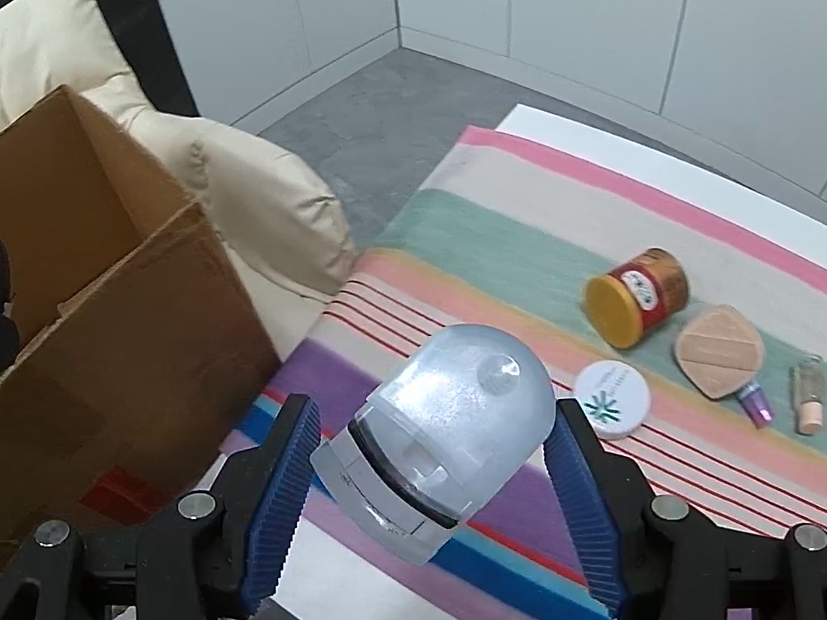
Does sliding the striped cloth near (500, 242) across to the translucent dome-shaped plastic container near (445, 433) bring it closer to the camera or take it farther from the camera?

Closer.

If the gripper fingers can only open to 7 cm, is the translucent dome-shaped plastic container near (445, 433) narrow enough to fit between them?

Yes.

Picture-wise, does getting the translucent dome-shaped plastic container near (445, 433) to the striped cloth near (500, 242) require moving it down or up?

Up.

